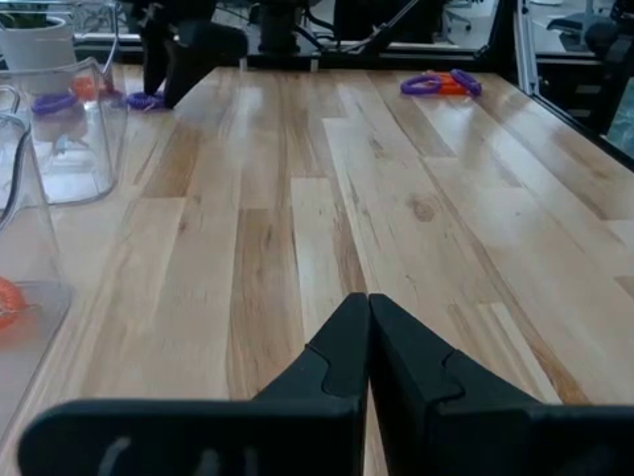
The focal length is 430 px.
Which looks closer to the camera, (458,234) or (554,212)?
(458,234)

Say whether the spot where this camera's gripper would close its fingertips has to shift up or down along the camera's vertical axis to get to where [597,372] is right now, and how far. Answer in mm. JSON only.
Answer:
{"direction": "down", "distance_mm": 55}

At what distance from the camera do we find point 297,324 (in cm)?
25.6

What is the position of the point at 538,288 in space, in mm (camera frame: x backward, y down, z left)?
(-285, 35, -152)

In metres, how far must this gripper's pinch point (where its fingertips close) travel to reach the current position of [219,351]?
0.154

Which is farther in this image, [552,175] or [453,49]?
[453,49]

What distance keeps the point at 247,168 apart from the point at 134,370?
227mm

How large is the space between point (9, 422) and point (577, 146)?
0.553m

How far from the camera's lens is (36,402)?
0.698ft

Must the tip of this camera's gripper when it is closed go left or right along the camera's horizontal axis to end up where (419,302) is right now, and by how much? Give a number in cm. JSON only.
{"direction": "right", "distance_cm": 5.2}

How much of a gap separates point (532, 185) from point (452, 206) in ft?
0.322

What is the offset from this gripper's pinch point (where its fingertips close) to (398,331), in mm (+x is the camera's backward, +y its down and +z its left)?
(26, -2, -1)

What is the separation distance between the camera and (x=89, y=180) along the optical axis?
1.252 feet

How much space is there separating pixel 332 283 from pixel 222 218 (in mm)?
111

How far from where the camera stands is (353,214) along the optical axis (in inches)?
13.81

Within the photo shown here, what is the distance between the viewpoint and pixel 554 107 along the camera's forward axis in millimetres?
566

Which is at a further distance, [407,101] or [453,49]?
[453,49]

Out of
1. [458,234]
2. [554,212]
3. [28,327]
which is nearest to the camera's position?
[28,327]

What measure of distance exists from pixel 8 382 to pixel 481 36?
779mm

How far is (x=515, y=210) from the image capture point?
0.363m

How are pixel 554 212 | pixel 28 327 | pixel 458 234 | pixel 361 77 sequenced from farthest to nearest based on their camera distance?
pixel 361 77 → pixel 554 212 → pixel 458 234 → pixel 28 327

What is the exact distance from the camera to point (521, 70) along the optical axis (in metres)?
0.624

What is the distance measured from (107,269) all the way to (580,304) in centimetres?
31.6

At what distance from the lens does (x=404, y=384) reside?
0.236ft

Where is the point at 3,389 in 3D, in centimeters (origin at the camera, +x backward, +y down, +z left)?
(-21.8, 7.6, 15.7)

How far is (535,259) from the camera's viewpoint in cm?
31.0

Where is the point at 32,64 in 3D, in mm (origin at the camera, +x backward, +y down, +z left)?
(-507, -201, 329)
